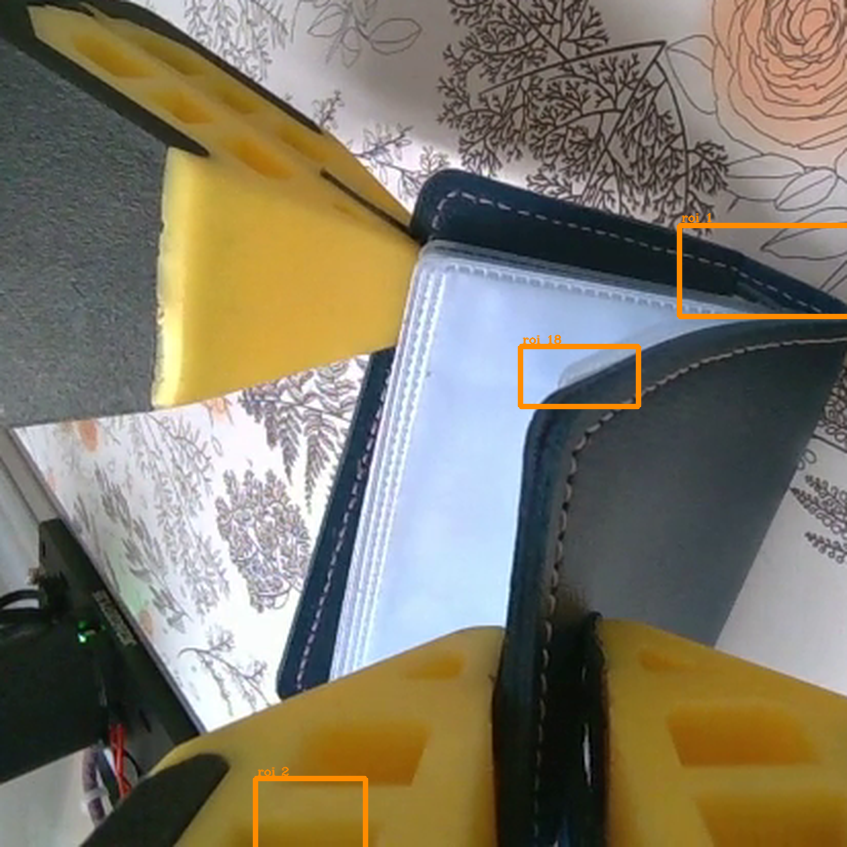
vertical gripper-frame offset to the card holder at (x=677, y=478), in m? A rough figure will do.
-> Up: 0.02 metres
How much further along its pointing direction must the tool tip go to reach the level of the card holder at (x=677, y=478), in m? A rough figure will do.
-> 0.01 metres
